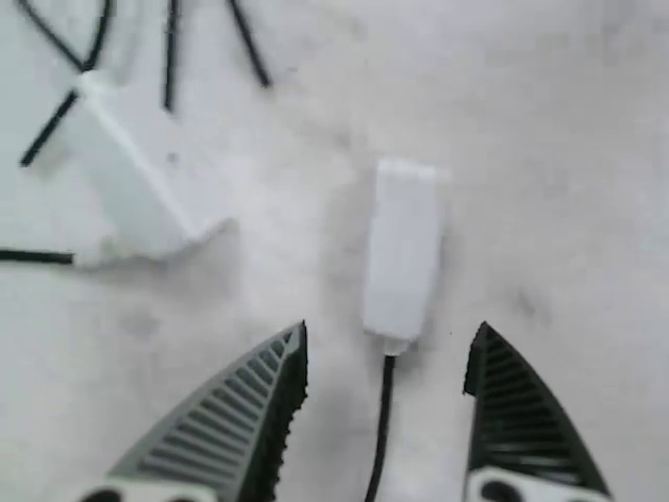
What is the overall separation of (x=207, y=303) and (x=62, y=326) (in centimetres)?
6.7

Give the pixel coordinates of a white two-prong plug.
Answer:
(402, 252)

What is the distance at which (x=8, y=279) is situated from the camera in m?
0.195

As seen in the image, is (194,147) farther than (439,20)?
Yes

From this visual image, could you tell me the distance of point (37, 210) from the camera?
0.187m

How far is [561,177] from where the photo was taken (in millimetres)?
139

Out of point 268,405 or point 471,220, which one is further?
point 471,220

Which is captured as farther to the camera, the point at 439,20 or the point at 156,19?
the point at 156,19

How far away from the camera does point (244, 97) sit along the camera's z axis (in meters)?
0.159

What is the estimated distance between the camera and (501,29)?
13.7cm

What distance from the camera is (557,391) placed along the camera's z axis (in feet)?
0.483

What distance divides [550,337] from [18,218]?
0.202 metres

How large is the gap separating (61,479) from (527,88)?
234 millimetres

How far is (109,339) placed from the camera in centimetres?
18.7

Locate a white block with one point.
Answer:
[137, 183]

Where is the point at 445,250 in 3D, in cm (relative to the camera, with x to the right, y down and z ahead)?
(3.5, -0.1, 15.0)

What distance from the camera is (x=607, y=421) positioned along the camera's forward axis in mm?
145

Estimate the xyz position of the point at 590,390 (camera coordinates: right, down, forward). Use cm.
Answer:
(7.8, 4.2, 14.5)

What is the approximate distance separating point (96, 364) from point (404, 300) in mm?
128
